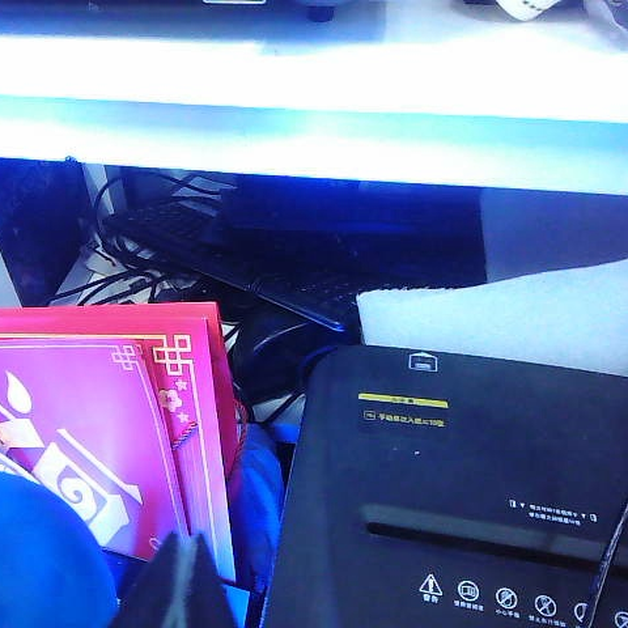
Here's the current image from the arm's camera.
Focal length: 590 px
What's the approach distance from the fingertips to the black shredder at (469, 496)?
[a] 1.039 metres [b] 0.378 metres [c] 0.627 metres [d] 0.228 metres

d

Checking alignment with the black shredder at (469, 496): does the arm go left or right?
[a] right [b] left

a

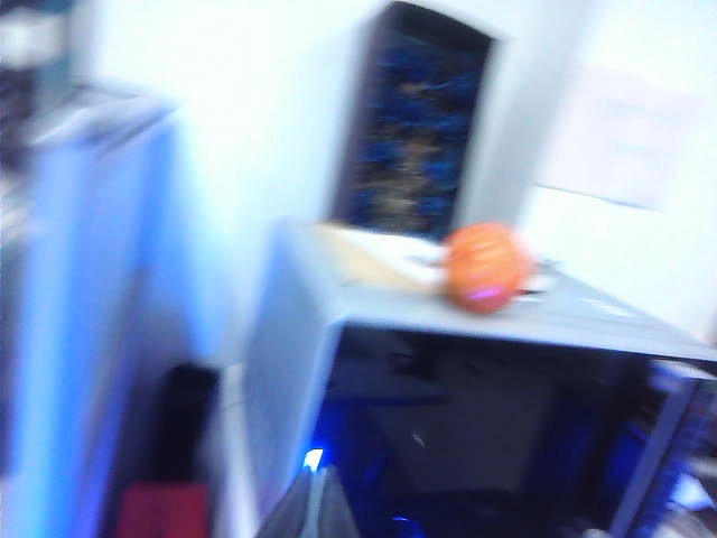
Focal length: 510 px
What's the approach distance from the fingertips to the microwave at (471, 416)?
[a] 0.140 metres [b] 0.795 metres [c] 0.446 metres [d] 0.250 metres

d

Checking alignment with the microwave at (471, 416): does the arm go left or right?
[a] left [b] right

b

